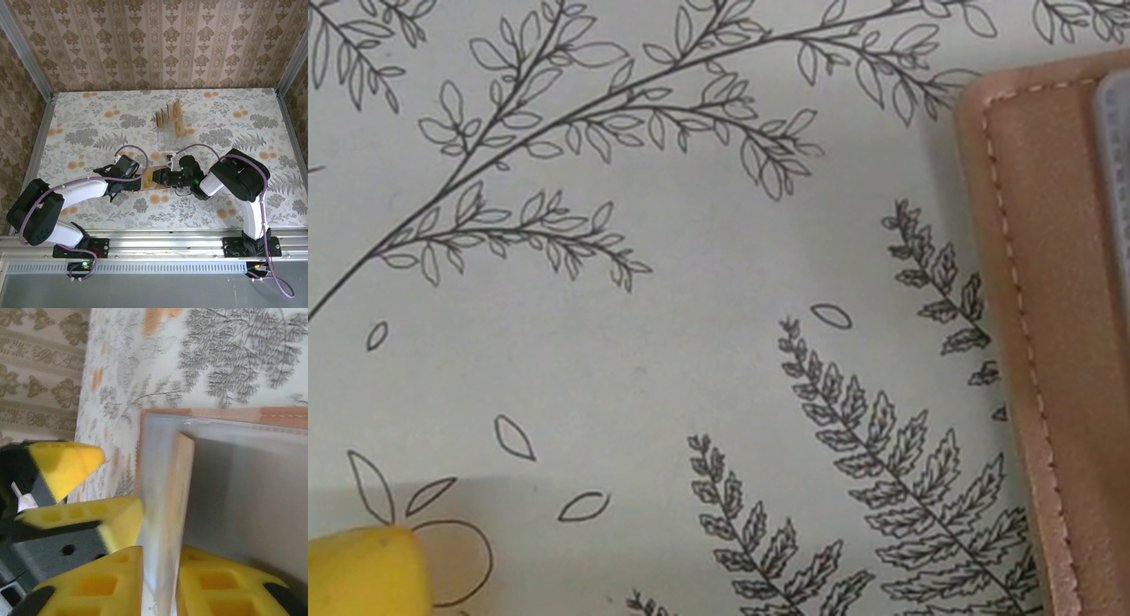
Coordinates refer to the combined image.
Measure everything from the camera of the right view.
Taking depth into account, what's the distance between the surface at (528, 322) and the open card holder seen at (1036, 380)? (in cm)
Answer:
6.3cm
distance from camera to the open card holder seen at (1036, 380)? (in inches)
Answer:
3.9in
